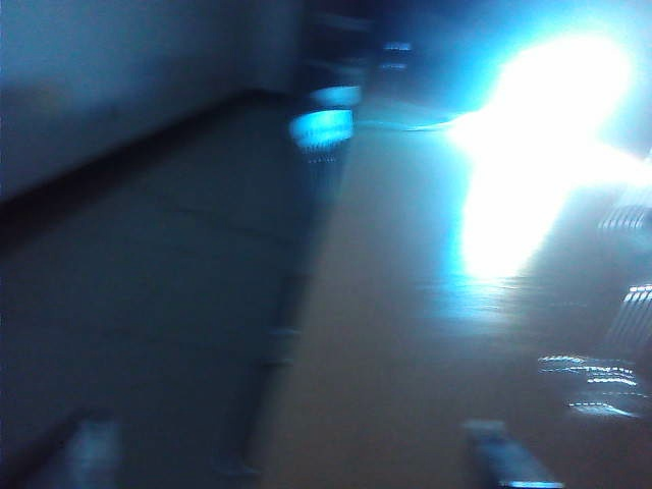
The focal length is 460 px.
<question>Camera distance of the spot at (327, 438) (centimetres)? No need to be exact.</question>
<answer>The camera is 32cm from the spot at (327, 438).</answer>
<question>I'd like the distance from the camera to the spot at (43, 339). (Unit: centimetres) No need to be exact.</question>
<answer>Looks like 125cm.</answer>
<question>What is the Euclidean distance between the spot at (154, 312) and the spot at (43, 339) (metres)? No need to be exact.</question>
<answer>My estimate is 0.29m.</answer>
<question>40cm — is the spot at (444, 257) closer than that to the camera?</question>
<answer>no</answer>
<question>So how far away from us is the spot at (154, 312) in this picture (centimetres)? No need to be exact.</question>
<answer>Close to 143cm.</answer>
